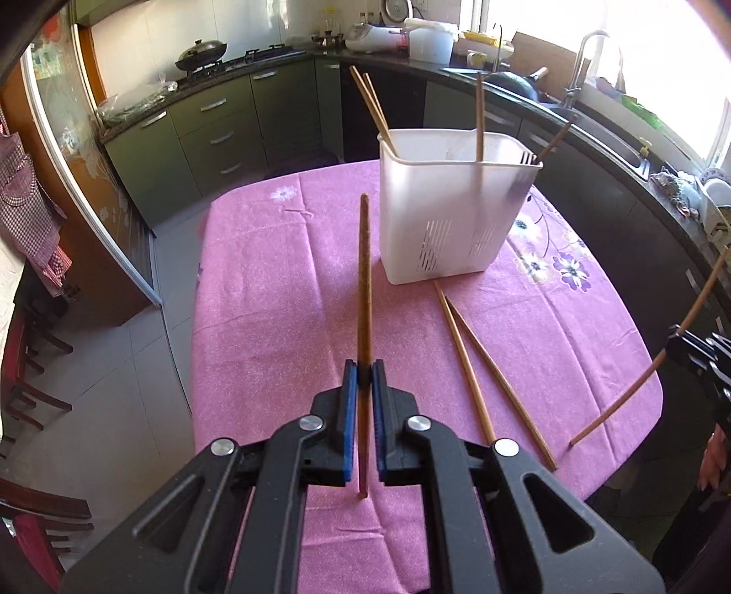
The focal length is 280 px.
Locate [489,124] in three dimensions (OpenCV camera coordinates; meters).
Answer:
(0.405, -0.563, 0.703)

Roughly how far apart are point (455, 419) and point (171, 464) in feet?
3.64

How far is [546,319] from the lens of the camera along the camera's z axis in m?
0.29

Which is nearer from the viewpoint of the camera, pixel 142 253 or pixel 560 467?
pixel 560 467

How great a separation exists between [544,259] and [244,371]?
41.0 centimetres

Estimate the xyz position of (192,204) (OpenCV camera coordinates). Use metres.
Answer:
(-1.068, -0.605, 1.462)

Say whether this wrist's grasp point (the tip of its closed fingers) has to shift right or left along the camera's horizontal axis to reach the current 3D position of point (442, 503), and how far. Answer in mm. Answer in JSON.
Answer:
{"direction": "right", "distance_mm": 18}

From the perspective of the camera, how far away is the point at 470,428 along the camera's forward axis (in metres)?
0.23

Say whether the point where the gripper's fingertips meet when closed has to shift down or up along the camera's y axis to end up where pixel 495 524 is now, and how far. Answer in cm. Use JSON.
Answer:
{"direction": "down", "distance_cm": 2.3}

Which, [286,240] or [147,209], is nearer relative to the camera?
[286,240]

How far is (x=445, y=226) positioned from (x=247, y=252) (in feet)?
0.82

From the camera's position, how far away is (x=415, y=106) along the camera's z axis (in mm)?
905

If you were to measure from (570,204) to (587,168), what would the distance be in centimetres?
13.4

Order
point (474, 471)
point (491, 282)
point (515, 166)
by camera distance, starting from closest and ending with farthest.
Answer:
point (474, 471), point (515, 166), point (491, 282)

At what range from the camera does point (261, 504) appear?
0.05 m

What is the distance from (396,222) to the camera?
23.4 cm

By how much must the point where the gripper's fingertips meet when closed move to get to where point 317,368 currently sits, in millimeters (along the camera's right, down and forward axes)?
(-43, 31, 132)

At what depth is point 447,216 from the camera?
23.2 centimetres

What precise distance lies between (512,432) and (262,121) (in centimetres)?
178.5

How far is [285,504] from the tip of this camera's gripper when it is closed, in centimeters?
8.4

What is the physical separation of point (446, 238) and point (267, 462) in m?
0.25

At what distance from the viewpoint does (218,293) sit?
1.026ft

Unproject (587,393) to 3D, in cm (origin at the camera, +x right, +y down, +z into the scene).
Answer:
(25.9, 10.7, 23.4)

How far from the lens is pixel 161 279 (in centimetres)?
123.8

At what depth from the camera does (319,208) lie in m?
0.39

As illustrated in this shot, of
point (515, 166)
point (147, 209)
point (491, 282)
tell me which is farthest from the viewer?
point (147, 209)
